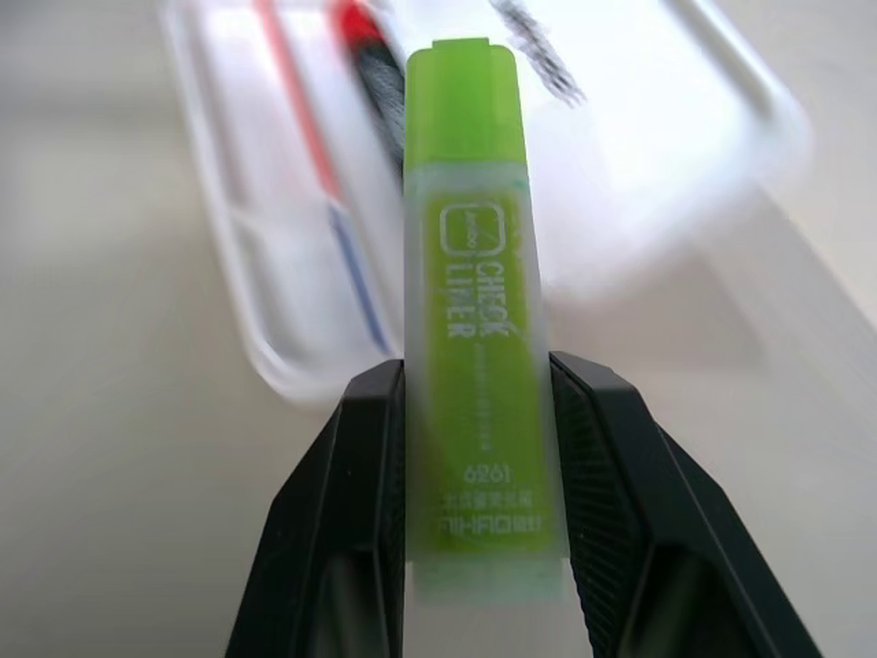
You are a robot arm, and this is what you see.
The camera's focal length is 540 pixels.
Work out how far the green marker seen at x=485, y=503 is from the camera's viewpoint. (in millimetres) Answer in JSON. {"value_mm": 78}
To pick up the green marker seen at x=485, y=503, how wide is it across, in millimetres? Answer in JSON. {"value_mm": 23}
